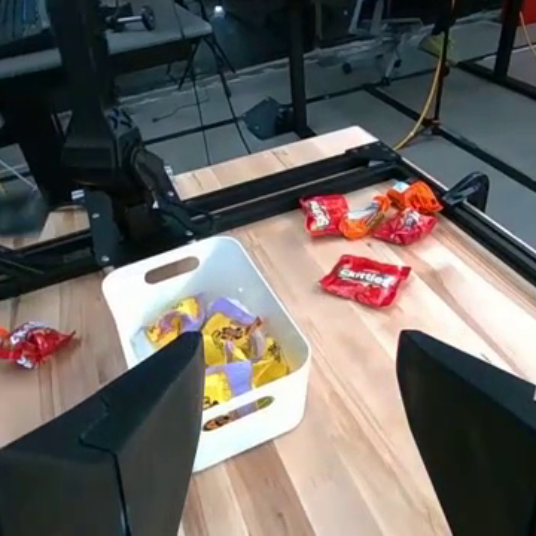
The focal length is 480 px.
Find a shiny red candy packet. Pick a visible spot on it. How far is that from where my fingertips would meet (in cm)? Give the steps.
Where the fingertips would meet: pixel (309, 350), depth: about 10.9 cm
Shiny red candy packet: pixel (364, 280), depth: about 52.8 cm
Ahead = object depth - fingertip depth = 52.8 - 10.9 = 41.9 cm
Right of the fingertips: about 10.0 cm
Down from the fingertips: about -0.5 cm
Straight-line distance = sqrt(ahead^2 + right^2 + down^2) = sqrt(41.9^2 + 10.0^2 + (-0.5)^2) = 43.1 cm
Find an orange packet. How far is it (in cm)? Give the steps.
Pixel: (361, 221)
Opposite edges: (341, 233), (389, 204)
Apparent size = sqrt((389 - 341)^2 + (233 - 204)^2) = 56 px
Physical size: about 7.1 cm
Depth = focal length * physical size / apparent size = 480 * 7.1 / 56 = 60.9 cm
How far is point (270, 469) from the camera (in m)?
0.38
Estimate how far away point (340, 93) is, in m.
3.19
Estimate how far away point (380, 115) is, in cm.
286.8
